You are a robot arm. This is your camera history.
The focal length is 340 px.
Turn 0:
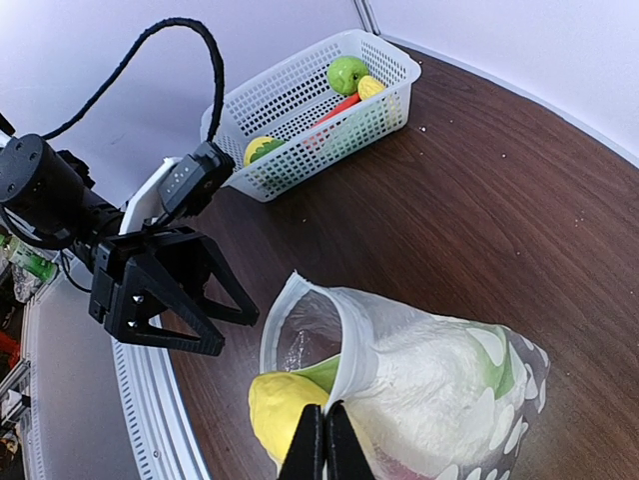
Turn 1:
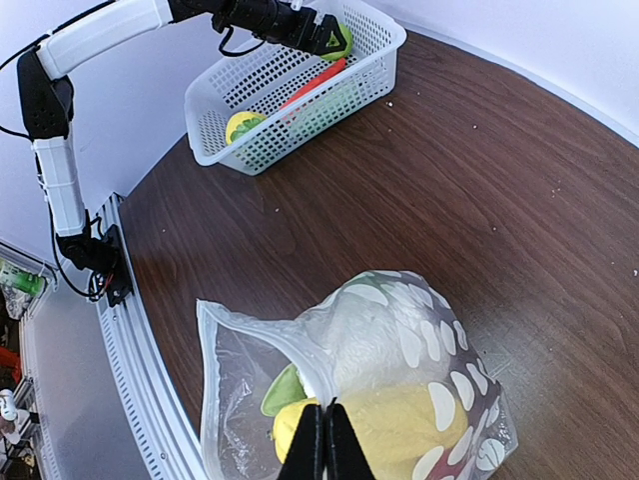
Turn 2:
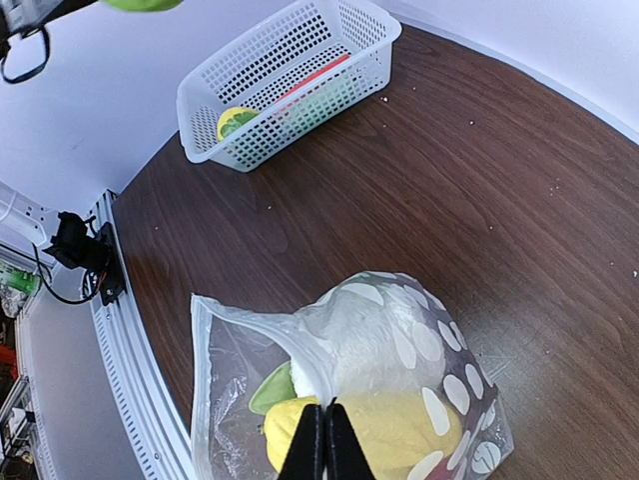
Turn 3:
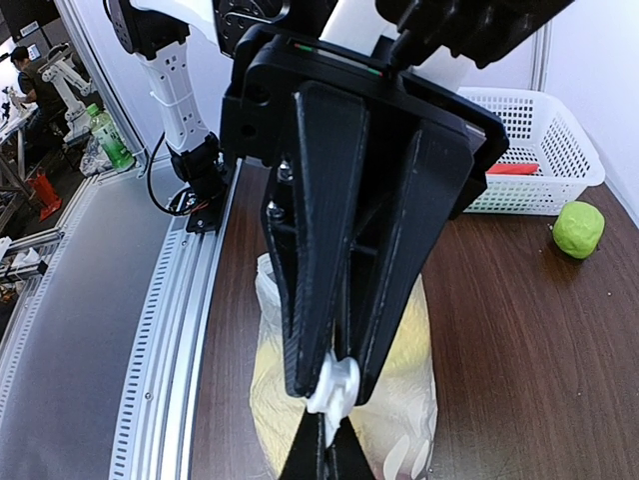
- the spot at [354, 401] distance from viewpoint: 74 mm.
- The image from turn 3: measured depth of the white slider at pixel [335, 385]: 74 mm.
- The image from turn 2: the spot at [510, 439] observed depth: 255 mm.
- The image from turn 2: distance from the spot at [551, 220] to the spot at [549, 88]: 214 mm.
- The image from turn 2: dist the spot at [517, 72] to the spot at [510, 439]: 481 mm.
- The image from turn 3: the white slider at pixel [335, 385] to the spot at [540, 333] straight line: 385 mm.
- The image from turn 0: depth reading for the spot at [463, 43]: 539 mm.
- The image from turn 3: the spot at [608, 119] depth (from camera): 453 mm.
